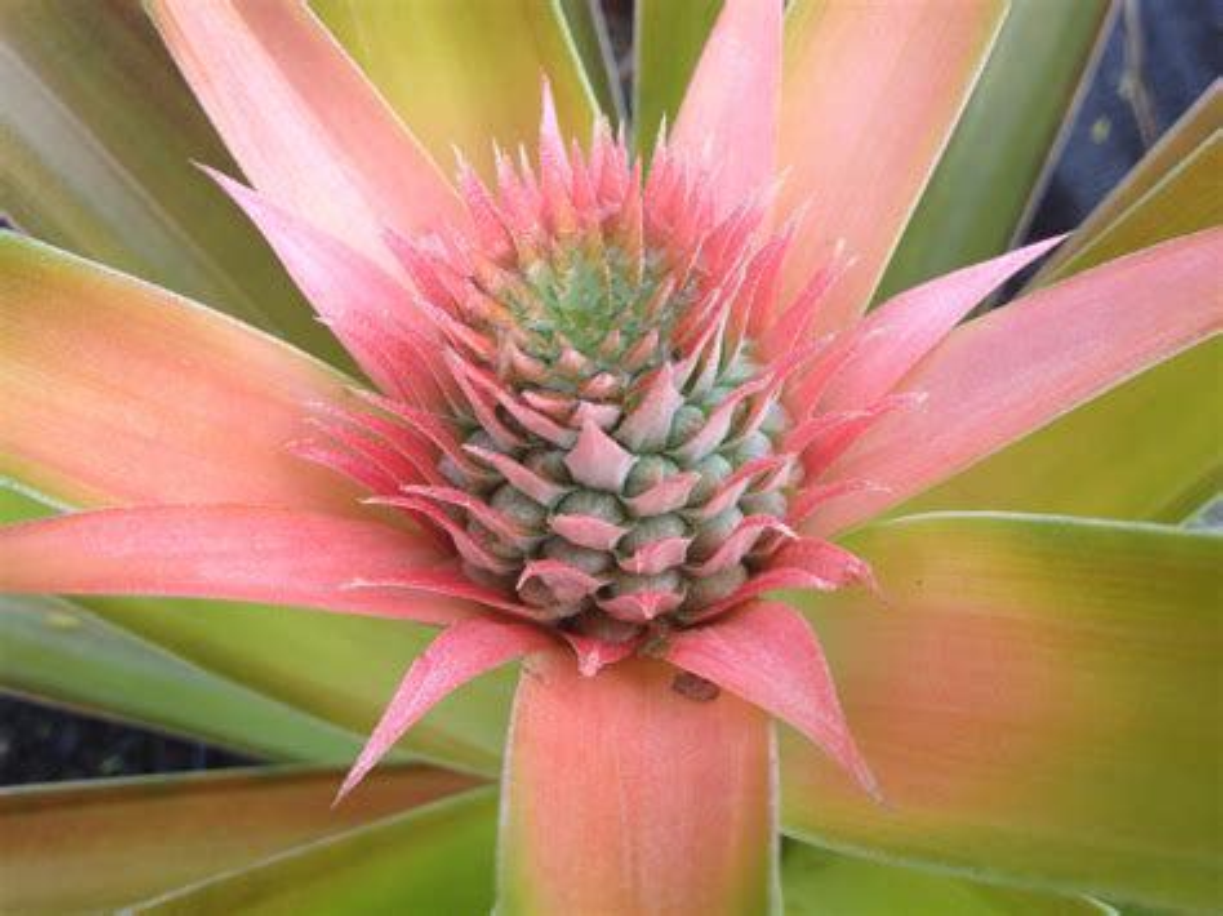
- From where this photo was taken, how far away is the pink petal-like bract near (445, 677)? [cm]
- 30.3 cm
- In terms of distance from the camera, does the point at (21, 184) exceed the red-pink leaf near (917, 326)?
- yes
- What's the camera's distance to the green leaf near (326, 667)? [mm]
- 382 mm
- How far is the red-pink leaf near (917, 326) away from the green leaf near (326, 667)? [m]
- 0.134 m
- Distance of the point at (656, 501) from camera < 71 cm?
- yes
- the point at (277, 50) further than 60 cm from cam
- no
